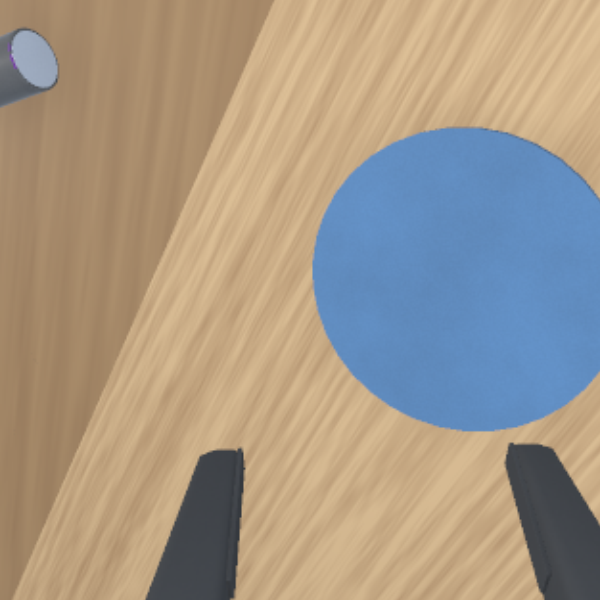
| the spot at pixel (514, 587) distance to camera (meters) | 0.231 |
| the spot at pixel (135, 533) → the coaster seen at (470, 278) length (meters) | 0.179 |
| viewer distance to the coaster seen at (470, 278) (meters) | 0.204 |
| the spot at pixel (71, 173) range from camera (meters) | 0.259 |
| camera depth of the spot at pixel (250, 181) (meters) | 0.229 |
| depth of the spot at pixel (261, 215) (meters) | 0.231 |
